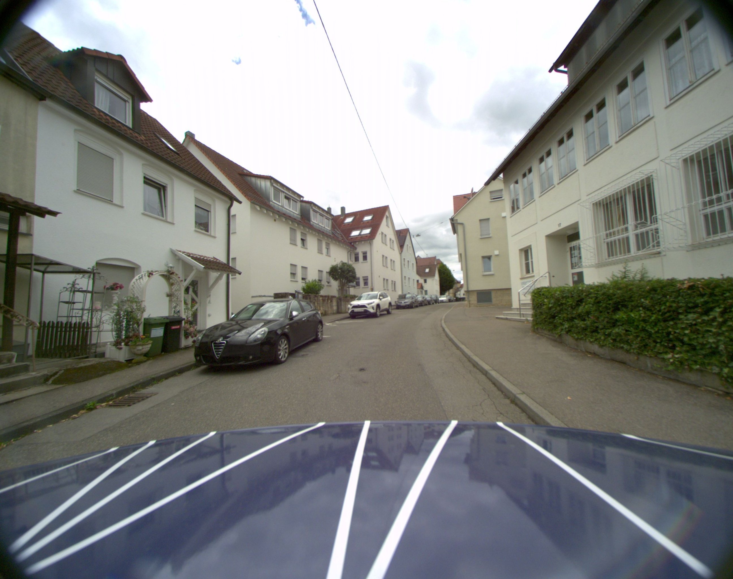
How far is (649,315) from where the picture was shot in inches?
145

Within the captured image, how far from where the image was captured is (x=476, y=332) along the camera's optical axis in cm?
869

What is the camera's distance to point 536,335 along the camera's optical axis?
6819mm

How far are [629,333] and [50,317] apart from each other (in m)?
11.3

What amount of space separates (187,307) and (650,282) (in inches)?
490

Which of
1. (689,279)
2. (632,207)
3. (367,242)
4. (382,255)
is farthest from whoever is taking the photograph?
(382,255)

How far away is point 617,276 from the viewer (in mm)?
7432

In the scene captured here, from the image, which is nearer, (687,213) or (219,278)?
(687,213)

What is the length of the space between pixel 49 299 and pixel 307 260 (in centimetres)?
1535

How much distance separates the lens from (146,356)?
18.9 ft

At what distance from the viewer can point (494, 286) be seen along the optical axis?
64.0ft

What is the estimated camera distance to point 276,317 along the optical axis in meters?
8.20

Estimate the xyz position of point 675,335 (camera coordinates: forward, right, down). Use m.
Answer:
(3.40, 4.06, 0.56)

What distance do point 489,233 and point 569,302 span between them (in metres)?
16.1

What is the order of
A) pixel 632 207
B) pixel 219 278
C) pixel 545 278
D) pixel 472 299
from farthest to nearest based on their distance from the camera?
pixel 472 299 > pixel 545 278 > pixel 219 278 > pixel 632 207

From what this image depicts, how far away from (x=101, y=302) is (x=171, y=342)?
2345mm

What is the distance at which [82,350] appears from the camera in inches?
211

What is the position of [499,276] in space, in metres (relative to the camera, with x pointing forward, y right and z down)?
(19.45, 9.95, -1.23)

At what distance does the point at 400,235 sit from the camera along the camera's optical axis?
4172 centimetres

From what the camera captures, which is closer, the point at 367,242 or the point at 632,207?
the point at 632,207

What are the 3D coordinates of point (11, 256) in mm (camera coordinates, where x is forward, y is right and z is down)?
(5137, -7118, -721)

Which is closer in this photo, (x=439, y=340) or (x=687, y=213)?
(x=687, y=213)

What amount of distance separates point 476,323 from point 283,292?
12661 millimetres
